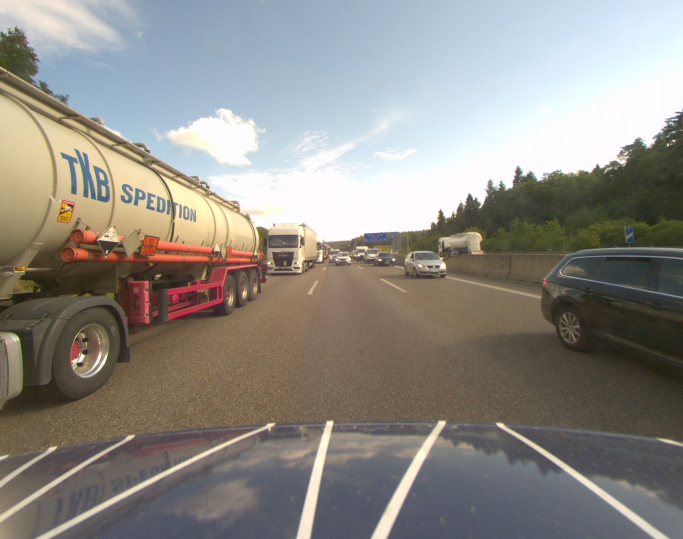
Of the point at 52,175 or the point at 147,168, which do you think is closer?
the point at 52,175

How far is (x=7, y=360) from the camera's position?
2.87 m

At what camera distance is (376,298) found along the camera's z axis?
1172cm

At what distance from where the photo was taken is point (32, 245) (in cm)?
329

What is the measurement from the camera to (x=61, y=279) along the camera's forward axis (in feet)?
12.3

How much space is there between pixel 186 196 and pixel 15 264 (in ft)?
14.2

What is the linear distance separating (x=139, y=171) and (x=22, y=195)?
3.13 meters

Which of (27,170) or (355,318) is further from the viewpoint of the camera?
(355,318)

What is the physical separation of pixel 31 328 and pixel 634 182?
105 metres

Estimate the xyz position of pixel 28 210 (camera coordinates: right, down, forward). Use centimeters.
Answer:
(-311, -58, 316)

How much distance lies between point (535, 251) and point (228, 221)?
4399cm

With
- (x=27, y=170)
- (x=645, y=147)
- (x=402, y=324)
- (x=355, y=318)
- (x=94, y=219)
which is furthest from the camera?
(x=645, y=147)

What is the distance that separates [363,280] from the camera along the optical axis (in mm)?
18868

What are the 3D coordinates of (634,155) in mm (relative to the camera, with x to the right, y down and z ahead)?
(67689, -26406, 78036)

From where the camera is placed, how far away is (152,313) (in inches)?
206

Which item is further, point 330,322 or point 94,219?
point 330,322

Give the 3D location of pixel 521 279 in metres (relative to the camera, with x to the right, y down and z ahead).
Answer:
(7.91, 0.40, 14.92)

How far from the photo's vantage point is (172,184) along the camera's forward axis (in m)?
7.07

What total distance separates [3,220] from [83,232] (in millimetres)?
954

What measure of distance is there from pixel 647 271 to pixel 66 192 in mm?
6666

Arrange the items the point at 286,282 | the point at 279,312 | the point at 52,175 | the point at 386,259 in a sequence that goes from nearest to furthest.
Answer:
the point at 52,175
the point at 279,312
the point at 286,282
the point at 386,259

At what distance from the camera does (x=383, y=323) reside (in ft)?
25.2

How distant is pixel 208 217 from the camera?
7.81 metres
